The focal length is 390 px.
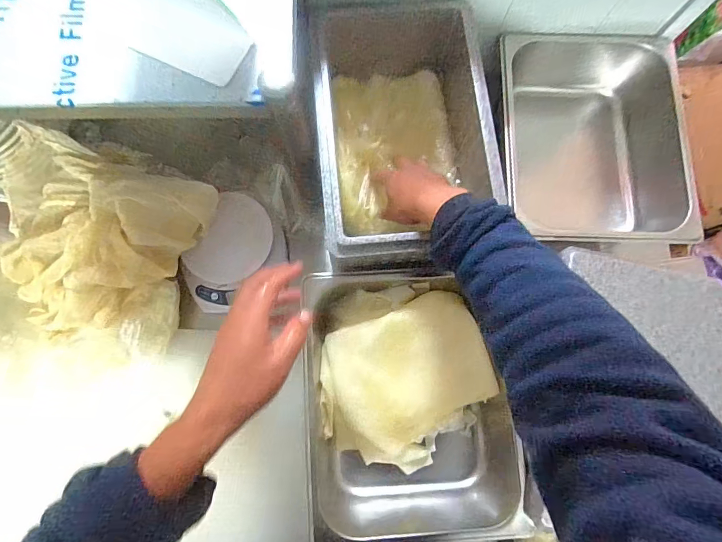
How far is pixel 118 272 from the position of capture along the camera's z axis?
0.478m

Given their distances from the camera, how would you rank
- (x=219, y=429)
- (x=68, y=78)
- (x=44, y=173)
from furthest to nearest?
(x=44, y=173) > (x=68, y=78) > (x=219, y=429)

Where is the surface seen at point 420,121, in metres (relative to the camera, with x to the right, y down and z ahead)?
(0.091, -0.227, 0.596)

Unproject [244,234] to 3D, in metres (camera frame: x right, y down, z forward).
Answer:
(-0.175, -0.054, 0.590)

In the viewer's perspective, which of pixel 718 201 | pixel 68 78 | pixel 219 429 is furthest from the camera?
pixel 718 201

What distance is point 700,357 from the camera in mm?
482

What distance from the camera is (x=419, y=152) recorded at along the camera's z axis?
587 millimetres

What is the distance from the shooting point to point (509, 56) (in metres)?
0.588

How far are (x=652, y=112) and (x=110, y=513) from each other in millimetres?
855

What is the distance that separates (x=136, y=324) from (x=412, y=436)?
39.6 cm

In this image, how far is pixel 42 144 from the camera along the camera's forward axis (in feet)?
1.770

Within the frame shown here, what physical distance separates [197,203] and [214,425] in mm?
331

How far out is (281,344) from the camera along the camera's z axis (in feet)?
1.131

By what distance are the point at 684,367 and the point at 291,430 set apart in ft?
1.753

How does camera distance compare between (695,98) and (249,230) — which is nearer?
(249,230)

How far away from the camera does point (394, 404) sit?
52.5 centimetres

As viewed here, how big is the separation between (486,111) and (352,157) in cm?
18.9

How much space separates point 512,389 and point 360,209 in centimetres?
32.1

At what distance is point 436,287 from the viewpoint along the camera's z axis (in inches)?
22.16

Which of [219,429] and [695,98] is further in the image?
[695,98]

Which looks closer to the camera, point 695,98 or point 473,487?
point 473,487

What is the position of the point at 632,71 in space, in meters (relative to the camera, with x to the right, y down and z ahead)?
(0.443, -0.325, 0.642)

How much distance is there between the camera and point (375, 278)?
0.536 meters
